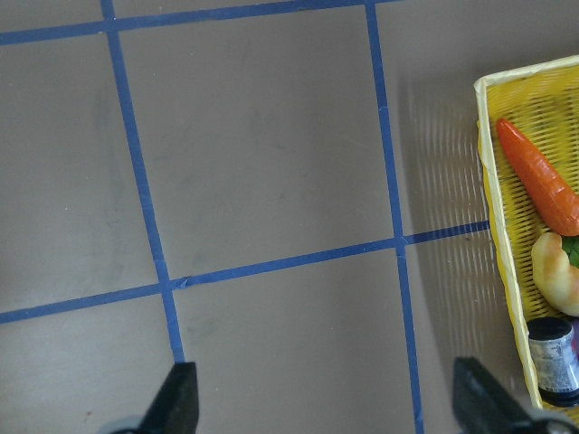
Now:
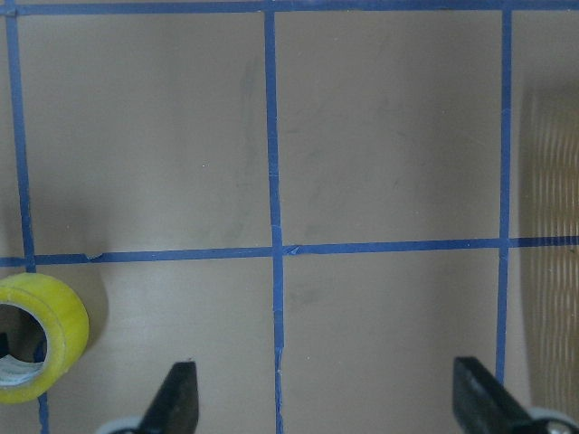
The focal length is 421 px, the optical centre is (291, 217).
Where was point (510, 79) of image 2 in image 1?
[382, 75]
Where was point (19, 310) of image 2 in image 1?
out of view
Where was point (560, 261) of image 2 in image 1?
[457, 251]
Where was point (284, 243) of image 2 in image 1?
[171, 277]
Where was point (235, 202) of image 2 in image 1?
[110, 243]
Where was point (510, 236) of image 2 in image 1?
[405, 234]
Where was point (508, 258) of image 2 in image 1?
[406, 256]
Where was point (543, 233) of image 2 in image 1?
[436, 226]
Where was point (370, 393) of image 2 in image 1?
[288, 412]
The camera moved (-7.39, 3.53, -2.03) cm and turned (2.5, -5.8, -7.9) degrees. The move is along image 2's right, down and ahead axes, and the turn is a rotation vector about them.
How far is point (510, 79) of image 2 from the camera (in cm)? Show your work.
Same point in image 1: (382, 75)
Lens distortion: small
Without the rotation = (382, 75) rotated by (-2.5, 5.8, 7.9) degrees = (444, 108)
Shift in x = 444 - 510 = -66 px
Pixels from centre = 444 - 291 = 153 px
Depth = (focal length · move right - pixels from centre · move ahead) / shift = (421 · (-7.39) - 153 · (-2.03)) / (-66) = (-3111.19 - (-310.59)) / (-66) = -2800.6 / (-66) = 42.4 cm
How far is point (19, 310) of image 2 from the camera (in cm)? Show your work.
Same point in image 1: out of view, so can't triangulate
Estimated depth ≈ 42.5 cm
